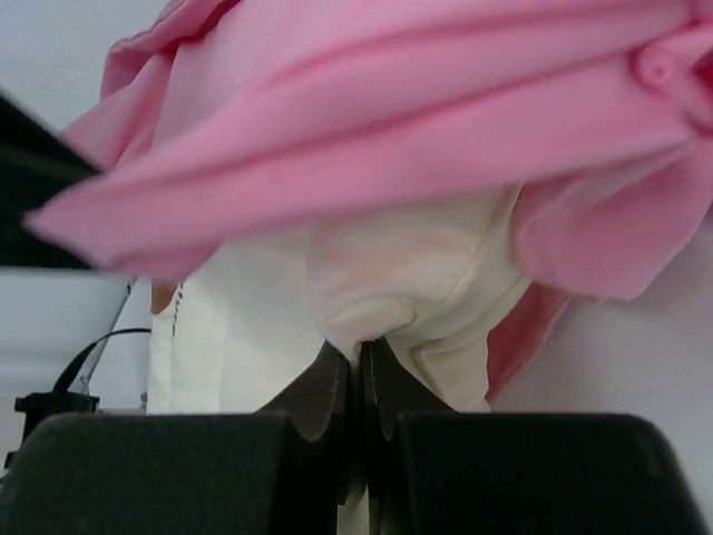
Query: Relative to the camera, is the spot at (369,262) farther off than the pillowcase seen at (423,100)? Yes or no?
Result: Yes
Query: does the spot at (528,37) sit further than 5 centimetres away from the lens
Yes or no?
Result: Yes
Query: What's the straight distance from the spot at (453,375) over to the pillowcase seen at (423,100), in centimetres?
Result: Roughly 9.5 centimetres.
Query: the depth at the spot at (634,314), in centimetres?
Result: Roughly 19.7 centimetres from the viewpoint.
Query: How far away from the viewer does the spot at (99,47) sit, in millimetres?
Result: The camera is 537 millimetres from the spot at (99,47).
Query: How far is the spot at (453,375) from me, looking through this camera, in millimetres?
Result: Depth: 150 millimetres.
